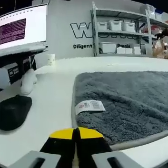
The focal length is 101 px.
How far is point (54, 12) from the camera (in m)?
2.38
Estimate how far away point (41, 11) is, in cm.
38.6
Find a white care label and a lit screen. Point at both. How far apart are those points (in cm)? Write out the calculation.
White care label: pixel (90, 106), depth: about 16.9 cm
Lit screen: pixel (18, 28), depth: about 38.1 cm
Gap across the image: about 42.8 cm
Depth gap = 38.1 - 16.9 = 21.2 cm
Total distance = sqrt(gap across the image^2 + depth gap^2) = sqrt(42.8^2 + 21.2^2) = 47.8 cm
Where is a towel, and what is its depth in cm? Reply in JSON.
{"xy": [144, 100], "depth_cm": 17.0}
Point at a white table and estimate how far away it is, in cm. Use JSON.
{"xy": [51, 90], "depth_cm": 27.1}
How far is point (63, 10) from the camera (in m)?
2.38
